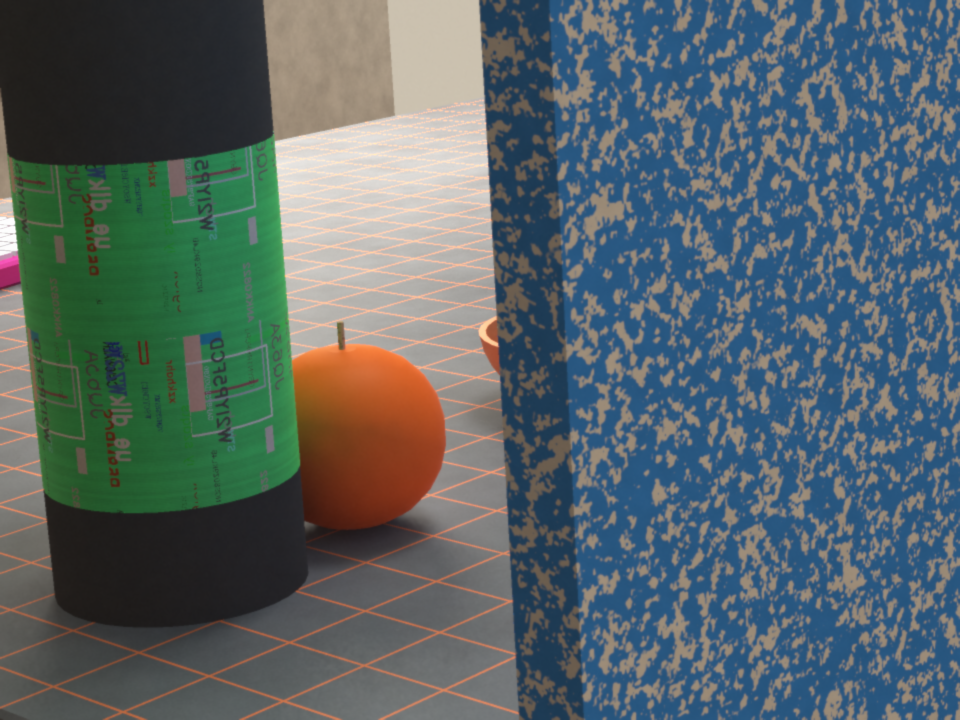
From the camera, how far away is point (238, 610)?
78.6 cm

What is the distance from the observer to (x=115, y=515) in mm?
773

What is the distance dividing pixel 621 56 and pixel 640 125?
0.017m

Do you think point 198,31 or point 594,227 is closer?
point 594,227

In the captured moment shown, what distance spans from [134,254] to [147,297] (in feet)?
0.048

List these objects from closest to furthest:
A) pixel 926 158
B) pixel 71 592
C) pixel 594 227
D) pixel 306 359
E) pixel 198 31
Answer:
pixel 594 227 → pixel 926 158 → pixel 198 31 → pixel 71 592 → pixel 306 359

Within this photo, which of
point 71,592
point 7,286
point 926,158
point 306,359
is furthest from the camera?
point 7,286

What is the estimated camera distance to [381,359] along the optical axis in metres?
0.853

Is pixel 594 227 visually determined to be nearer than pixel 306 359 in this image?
Yes

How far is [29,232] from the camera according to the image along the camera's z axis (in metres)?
0.765

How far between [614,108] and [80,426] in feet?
1.026

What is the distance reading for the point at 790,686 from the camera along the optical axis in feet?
1.943

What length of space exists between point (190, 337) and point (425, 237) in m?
0.629

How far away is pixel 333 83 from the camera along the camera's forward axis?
6418 mm

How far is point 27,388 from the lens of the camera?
1.094 meters

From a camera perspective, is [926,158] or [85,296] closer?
[926,158]

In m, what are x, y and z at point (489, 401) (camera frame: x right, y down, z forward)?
(0.004, 0.018, 1.028)

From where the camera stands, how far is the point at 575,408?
0.515 meters

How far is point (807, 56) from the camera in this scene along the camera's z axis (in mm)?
562

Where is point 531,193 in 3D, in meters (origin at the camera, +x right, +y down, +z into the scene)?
(0.011, -0.036, 0.507)

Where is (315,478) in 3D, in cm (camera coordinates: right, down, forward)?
(-5.8, 4.2, 83.7)

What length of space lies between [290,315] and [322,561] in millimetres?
385

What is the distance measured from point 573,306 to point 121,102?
27.1cm
